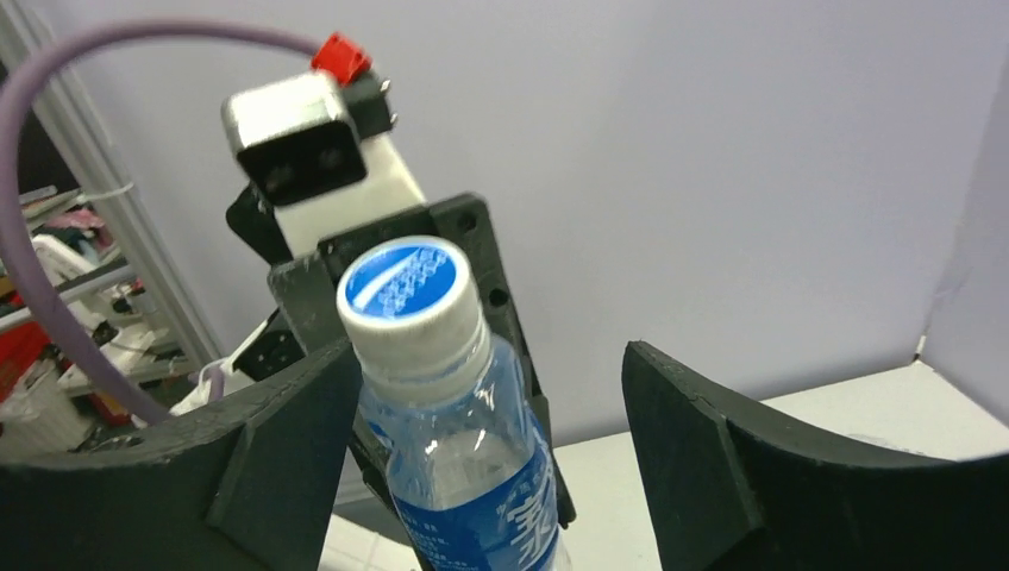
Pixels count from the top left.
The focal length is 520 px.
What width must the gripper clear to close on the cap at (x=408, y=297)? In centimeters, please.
The cap at (x=408, y=297) is approximately 3.0 cm in width.
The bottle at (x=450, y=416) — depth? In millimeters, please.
The distance from the camera to the bottle at (x=450, y=416) is 129 mm.
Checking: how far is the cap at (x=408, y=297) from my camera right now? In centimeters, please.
From where the picture was taken, the cap at (x=408, y=297) is about 11.2 cm away.
